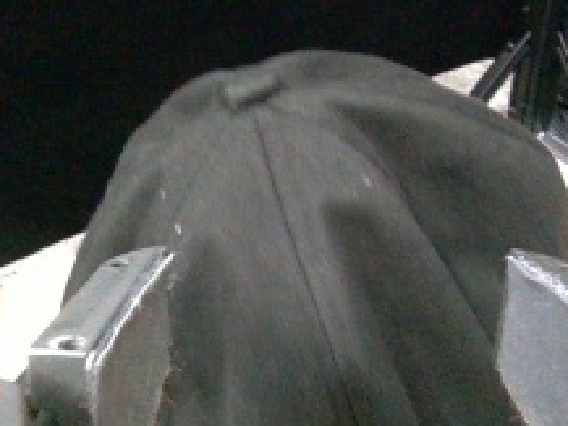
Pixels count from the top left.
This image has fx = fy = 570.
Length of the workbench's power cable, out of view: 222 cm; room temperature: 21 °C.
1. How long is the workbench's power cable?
The workbench's power cable is 222 cm long.
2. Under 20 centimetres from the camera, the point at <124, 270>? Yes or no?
yes
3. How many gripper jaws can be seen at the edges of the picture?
Two
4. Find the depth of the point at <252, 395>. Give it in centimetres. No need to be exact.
17 centimetres
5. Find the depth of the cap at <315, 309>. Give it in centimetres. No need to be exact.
17 centimetres
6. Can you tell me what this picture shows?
A dark grey fabric cap sits on a pale surface between two metal gripper jaws, with a black background behind it.
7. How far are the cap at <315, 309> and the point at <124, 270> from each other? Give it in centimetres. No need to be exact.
9 centimetres
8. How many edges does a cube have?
Twelve edges
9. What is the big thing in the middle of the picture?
A dark grey cap
